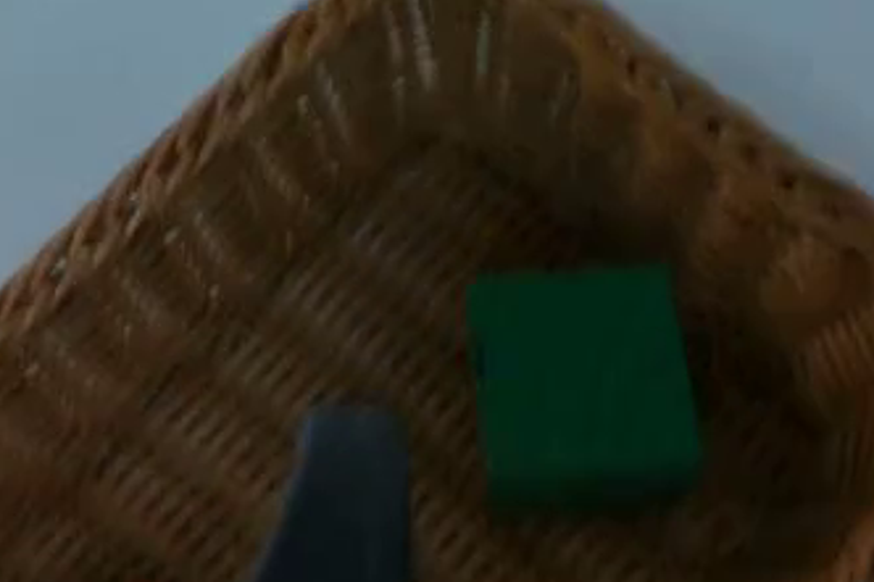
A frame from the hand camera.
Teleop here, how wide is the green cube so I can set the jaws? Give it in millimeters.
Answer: 47 millimeters.
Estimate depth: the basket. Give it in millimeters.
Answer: 442 millimeters.
